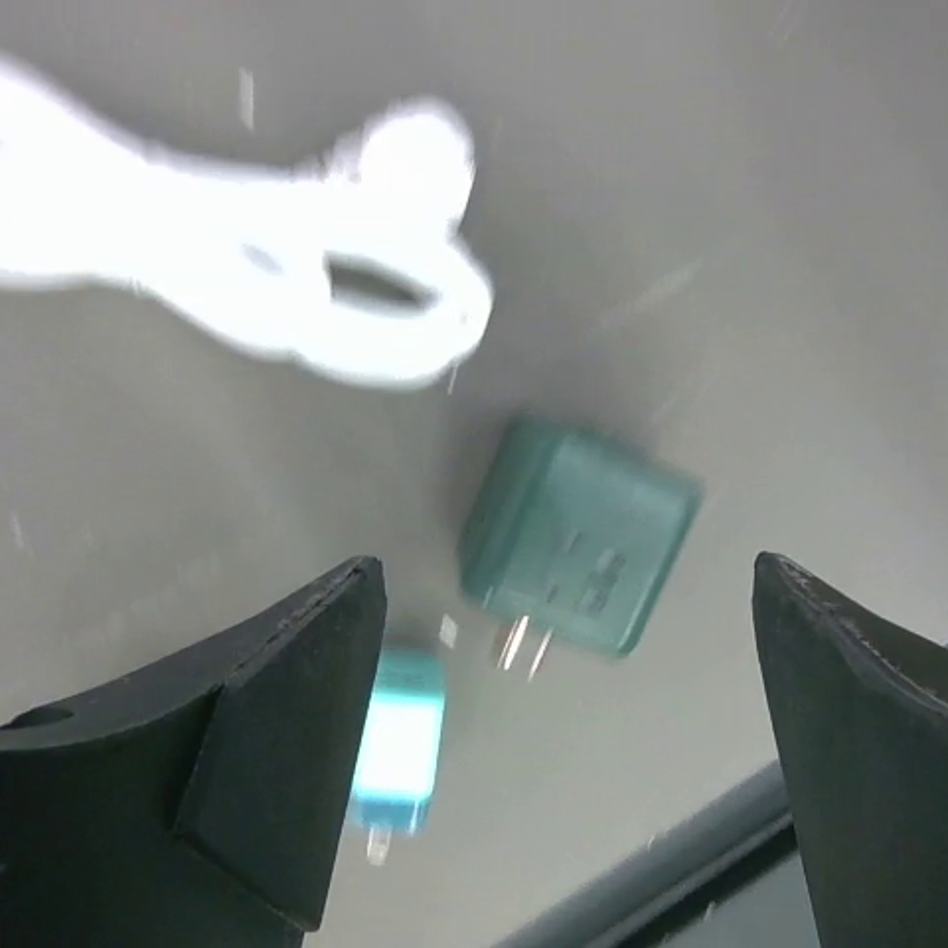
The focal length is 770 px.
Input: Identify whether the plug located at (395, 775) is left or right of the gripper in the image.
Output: Left
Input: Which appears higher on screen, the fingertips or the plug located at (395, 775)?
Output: The fingertips
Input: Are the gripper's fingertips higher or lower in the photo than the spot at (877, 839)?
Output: Higher
